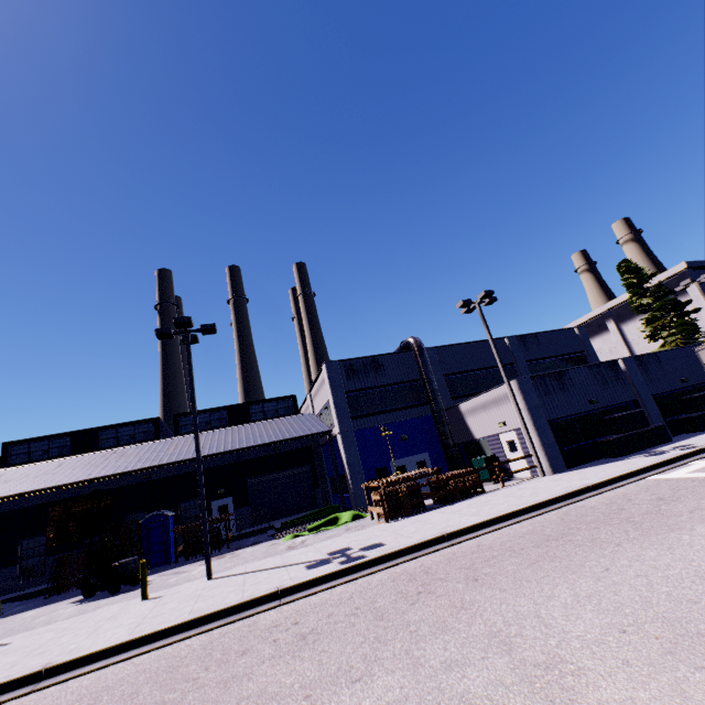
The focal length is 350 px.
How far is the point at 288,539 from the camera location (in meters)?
18.2

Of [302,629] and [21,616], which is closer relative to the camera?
[302,629]

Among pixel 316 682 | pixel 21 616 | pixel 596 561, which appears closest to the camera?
pixel 316 682

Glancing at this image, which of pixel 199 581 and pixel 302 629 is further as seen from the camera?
pixel 199 581

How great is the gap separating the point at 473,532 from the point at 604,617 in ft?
20.6

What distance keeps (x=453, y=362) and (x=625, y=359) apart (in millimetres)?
10805

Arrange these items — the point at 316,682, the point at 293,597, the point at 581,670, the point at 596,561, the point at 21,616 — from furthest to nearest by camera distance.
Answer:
the point at 21,616
the point at 293,597
the point at 596,561
the point at 316,682
the point at 581,670

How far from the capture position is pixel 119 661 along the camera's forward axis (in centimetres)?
758

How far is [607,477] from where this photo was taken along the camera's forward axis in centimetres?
1307

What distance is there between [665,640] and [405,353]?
2336 cm

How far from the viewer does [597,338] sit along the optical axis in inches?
2036

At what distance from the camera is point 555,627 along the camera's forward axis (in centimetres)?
492

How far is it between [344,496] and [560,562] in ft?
65.1

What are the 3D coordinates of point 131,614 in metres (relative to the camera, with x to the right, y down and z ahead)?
(-6.51, 7.71, 10.38)

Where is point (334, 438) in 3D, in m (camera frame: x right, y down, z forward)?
(-1.34, 6.38, 26.02)

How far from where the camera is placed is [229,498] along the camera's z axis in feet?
89.1

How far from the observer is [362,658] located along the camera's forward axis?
5.36 metres

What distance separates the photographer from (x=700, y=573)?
5398mm

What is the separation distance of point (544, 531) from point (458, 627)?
5.20m

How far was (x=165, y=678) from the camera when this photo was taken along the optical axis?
633cm

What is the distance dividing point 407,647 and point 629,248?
211 feet

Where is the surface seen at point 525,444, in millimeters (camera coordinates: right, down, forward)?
(9328, 4946, 18953)

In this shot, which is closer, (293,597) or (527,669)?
(527,669)
